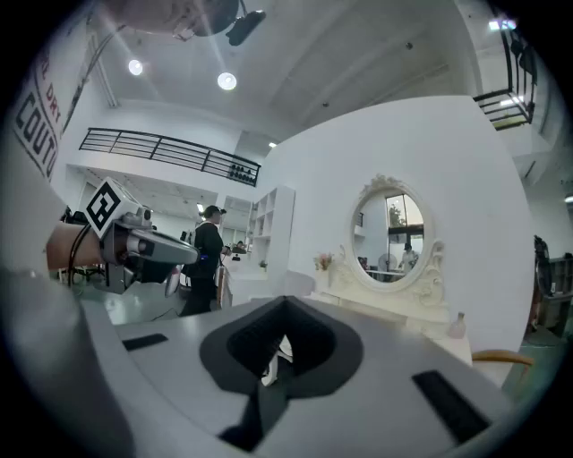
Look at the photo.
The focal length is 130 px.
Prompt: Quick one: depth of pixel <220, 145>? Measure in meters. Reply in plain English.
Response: In this image, the depth of pixel <220, 145> is roughly 3.626 meters.

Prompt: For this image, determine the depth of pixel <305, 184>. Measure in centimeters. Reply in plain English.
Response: The estimated depth of pixel <305, 184> from the camera is 154.5 centimeters.

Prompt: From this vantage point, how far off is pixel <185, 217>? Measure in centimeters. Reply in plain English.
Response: The distance from the camera to pixel <185, 217> is 508.2 centimeters.

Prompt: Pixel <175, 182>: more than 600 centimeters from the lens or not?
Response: Nope.

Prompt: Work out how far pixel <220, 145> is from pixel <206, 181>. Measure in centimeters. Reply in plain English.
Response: Pixel <206, 181> lies at a distance from pixel <220, 145> of about 148.6 centimeters.

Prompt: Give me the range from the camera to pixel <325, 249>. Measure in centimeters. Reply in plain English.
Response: Looking through the camera, pixel <325, 249> is about 110.9 centimeters away.

